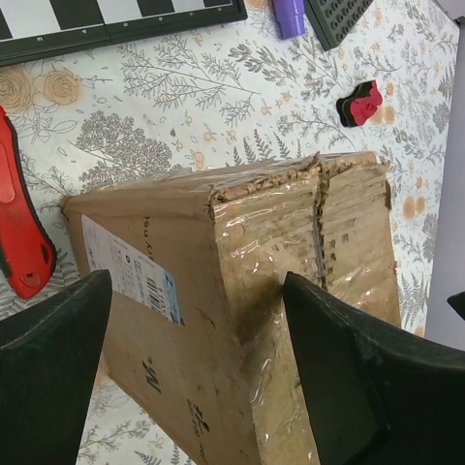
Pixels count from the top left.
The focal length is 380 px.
> If arms enter from the left and right edges of the photo and the nearer arm always does the grasp, should the right arm take the red-and-black cutter?
no
> Suppose you trimmed away the right half of the picture. Would most of the red-and-black cutter remain?
yes
